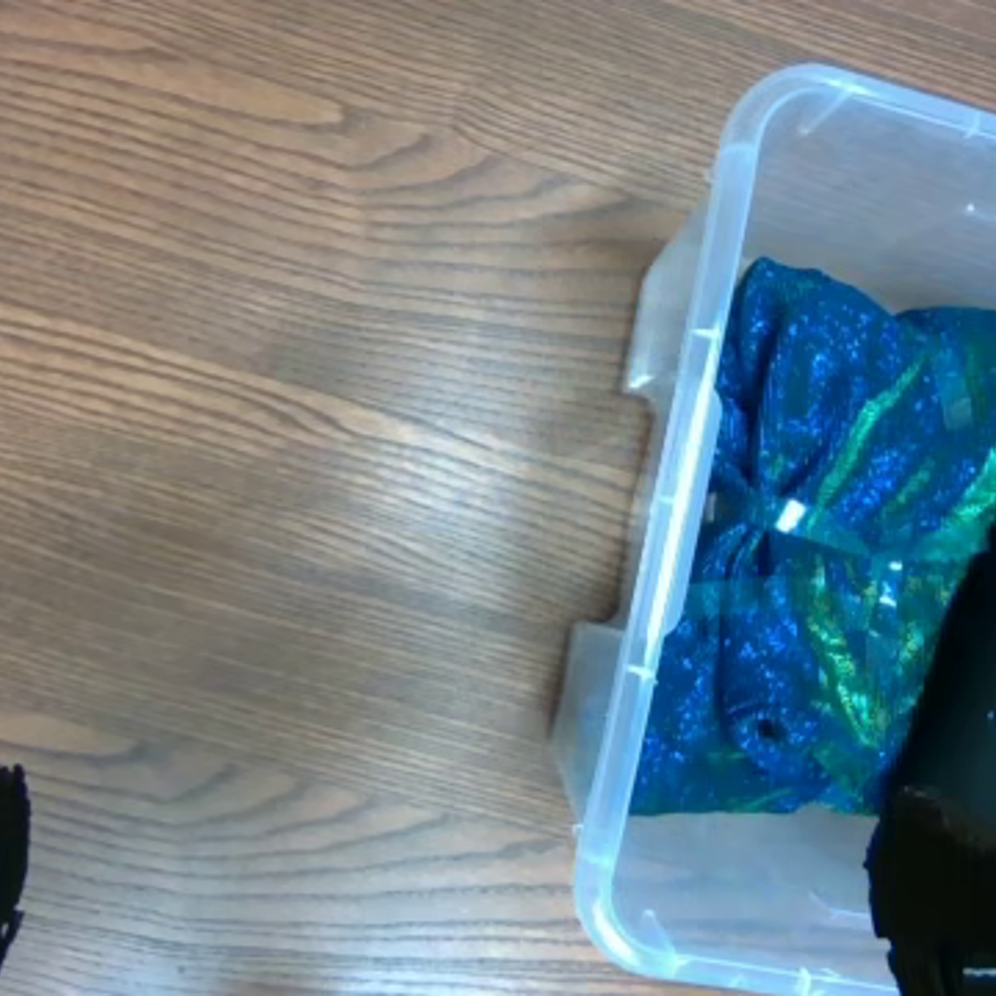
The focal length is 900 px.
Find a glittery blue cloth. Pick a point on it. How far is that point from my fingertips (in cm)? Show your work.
Where the fingertips would meet: at (448, 817), depth ≈ 9.5 cm
Glittery blue cloth: at (881, 402), depth ≈ 32.6 cm
Ahead = object depth - fingertip depth = 32.6 - 9.5 = 23.1 cm
Right of the fingertips ≈ 15.5 cm
Down from the fingertips ≈ -6.9 cm
Total distance = sqrt(ahead^2 + right^2 + down^2) = sqrt(23.1^2 + 15.5^2 + (-6.9)^2) = 28.7 cm
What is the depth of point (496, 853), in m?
0.393
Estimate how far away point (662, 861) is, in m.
0.320
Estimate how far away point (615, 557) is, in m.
0.399
